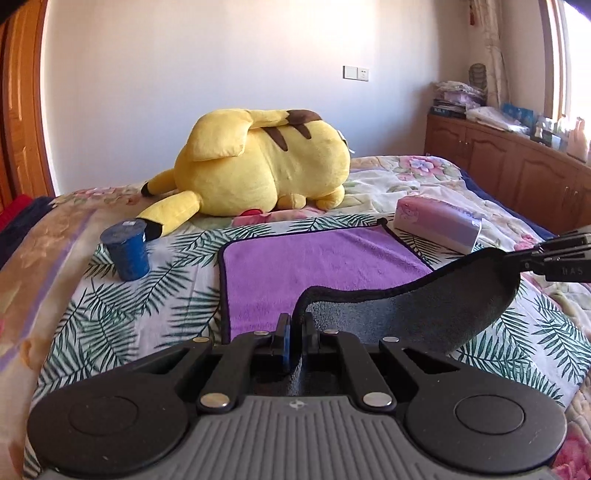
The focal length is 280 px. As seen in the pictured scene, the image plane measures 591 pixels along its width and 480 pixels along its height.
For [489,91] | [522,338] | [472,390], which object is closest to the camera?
[472,390]

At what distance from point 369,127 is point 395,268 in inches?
59.16

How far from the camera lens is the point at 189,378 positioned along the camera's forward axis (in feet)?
0.230

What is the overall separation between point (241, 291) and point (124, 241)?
6.34 inches

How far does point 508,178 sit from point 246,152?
1.357 m

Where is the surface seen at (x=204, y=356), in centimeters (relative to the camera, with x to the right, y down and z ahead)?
(-3.1, 3.3, 8.3)

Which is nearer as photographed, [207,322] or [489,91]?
[207,322]

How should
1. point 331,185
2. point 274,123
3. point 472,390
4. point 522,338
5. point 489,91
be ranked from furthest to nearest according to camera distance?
point 489,91 → point 331,185 → point 274,123 → point 522,338 → point 472,390

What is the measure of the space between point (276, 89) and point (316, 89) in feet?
0.765

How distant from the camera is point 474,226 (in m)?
0.378

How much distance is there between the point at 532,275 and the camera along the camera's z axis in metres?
0.390

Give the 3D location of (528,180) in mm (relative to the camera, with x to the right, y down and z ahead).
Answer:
(1142, -375, 966)

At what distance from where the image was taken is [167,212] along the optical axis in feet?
1.432

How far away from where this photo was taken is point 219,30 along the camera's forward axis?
1.056 m

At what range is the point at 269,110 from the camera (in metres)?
0.522

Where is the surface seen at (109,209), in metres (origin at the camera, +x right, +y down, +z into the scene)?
(-0.460, -0.114, 0.548)

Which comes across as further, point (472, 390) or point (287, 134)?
point (287, 134)

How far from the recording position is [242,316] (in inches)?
10.81

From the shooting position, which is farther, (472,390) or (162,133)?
(162,133)

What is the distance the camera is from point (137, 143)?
1259mm

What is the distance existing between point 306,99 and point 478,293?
1.522m

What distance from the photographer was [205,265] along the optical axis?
362 millimetres

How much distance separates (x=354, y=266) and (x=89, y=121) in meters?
1.647
